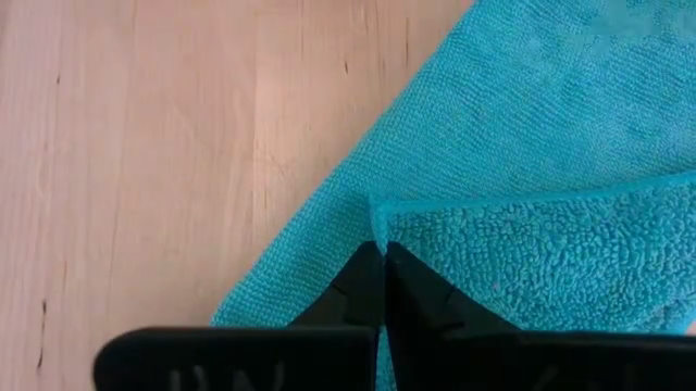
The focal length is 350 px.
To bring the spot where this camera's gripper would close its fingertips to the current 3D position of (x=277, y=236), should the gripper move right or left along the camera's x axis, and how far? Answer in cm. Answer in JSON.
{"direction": "left", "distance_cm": 3.4}

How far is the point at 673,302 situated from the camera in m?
0.112

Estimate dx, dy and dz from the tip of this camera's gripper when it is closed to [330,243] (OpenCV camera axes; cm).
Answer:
(-1.7, -0.4, 0.6)

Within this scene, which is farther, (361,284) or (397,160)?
(397,160)

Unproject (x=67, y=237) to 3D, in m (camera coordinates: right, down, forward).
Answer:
(-0.097, 0.013, 0.119)

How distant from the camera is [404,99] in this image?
0.411ft

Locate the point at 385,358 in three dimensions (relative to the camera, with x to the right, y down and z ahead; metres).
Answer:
(0.011, 0.049, 0.108)

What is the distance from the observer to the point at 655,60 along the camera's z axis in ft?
0.422

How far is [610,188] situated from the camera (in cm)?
11.8

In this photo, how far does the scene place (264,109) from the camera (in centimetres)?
12.9

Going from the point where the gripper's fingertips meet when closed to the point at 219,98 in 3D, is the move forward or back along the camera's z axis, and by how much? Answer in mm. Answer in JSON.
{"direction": "forward", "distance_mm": 20}

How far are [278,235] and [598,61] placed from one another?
0.433ft

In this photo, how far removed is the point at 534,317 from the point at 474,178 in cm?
4.8

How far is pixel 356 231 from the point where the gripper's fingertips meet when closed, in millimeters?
13

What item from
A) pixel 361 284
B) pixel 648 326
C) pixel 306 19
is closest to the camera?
pixel 361 284

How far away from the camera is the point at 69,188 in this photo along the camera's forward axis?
122 mm

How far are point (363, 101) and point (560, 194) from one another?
76mm

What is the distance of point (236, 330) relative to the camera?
0.037 meters

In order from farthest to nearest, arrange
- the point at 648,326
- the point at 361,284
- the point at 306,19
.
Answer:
the point at 306,19 → the point at 648,326 → the point at 361,284

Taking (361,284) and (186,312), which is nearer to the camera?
(361,284)

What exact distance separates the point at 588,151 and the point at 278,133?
0.362ft

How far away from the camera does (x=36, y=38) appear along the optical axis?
13.2 centimetres

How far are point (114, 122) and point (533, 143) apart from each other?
0.150m

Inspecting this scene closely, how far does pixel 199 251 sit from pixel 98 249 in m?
0.034

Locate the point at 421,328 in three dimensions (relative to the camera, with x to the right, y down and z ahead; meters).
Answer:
(0.014, 0.026, 0.070)

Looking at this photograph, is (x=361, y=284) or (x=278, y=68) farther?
(x=278, y=68)

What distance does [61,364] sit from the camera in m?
0.112
